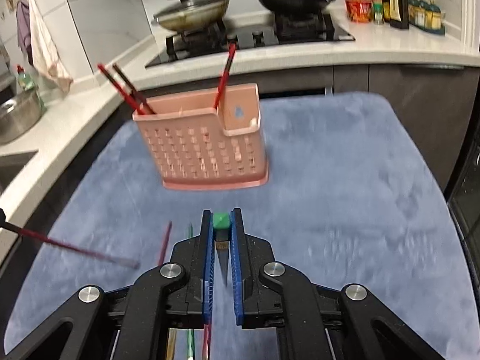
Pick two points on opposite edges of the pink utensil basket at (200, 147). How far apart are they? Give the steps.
True size ≈ 16.3 cm
Edges: (193, 91), (206, 189)
Size in the image = √((206 - 193)² + (189 - 91)²) = 99 px
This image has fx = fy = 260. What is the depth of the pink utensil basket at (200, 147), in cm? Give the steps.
Distance from the camera = focal length · true size / size in the image = 260 · 16.3 / 99 = 42.8 cm
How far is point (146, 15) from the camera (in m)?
1.255
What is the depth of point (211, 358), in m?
0.227
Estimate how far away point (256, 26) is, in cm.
113.0
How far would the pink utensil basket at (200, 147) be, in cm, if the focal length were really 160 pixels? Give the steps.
Distance from the camera = focal length · true size / size in the image = 160 · 16.3 / 99 = 26.3 cm
